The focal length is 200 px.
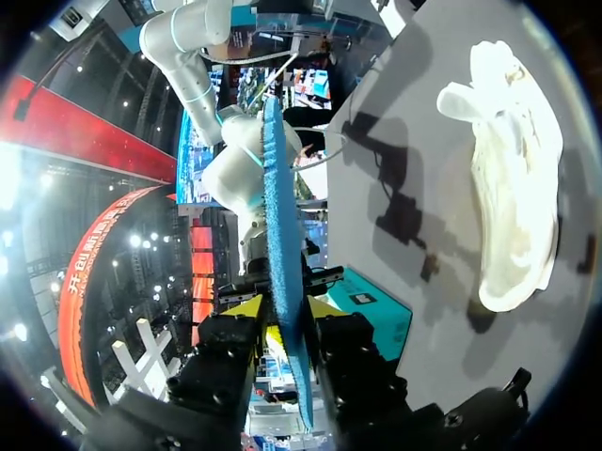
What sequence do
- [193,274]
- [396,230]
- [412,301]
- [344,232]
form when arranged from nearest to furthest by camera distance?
[412,301], [396,230], [344,232], [193,274]

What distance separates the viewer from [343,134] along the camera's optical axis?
675 millimetres

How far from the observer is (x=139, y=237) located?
160.42 inches

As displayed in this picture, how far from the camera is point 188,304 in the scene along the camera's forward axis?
580.0 centimetres

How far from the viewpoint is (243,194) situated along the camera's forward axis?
1.040 feet

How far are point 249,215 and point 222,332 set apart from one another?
0.820 ft

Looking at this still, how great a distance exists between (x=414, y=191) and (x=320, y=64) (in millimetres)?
3488

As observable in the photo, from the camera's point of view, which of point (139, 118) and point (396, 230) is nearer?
point (396, 230)

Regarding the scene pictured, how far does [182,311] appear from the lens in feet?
18.124

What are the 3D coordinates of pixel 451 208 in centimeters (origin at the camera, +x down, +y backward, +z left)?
(-2.7, -24.4, -24.8)

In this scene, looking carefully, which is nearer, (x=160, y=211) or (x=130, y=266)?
(x=130, y=266)

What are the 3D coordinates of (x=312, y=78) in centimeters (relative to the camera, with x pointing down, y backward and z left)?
(-221.4, -240.6, -27.1)

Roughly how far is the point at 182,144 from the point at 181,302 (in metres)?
5.563

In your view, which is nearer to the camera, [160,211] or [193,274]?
[160,211]

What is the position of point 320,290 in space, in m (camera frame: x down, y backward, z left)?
(0.070, -0.204, -0.027)

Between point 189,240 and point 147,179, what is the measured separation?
2464mm

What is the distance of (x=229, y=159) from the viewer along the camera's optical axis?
31.1cm

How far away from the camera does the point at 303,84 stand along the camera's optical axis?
2392 millimetres

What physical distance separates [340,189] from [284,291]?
2.377ft

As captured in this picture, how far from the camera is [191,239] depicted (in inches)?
230.06

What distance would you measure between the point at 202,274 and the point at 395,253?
6.574 m

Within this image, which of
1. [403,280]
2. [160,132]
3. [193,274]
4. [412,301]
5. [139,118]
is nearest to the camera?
[412,301]

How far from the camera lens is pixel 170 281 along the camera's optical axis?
17.398 feet
